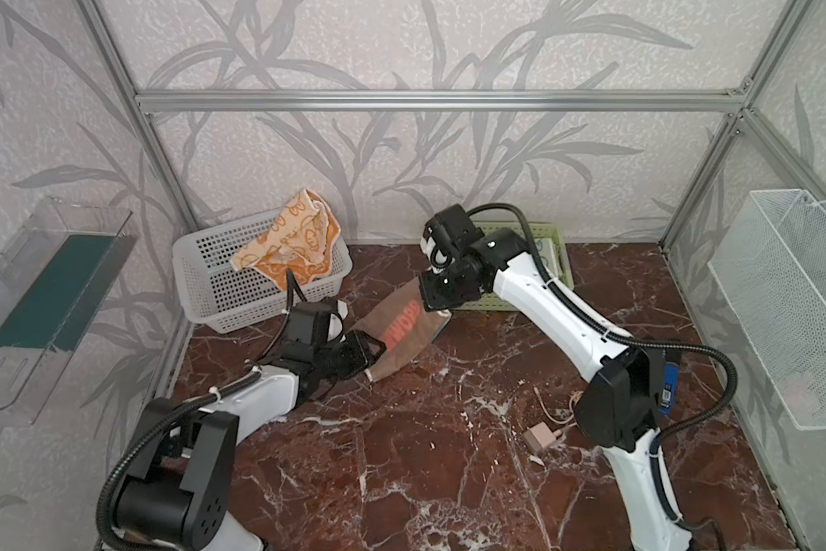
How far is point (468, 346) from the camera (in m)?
1.063
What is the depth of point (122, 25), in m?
0.872
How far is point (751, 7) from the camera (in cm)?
86.1
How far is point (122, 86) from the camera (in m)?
0.923
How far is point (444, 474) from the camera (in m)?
0.881
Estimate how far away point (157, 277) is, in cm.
109.9
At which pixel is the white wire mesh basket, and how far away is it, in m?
(816, 343), 0.807 m
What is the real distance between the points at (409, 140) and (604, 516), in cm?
82.1
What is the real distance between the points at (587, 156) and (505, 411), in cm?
59.7
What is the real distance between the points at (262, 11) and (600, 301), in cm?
91.5
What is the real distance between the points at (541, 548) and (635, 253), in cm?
75.3
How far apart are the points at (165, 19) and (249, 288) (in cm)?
55.9
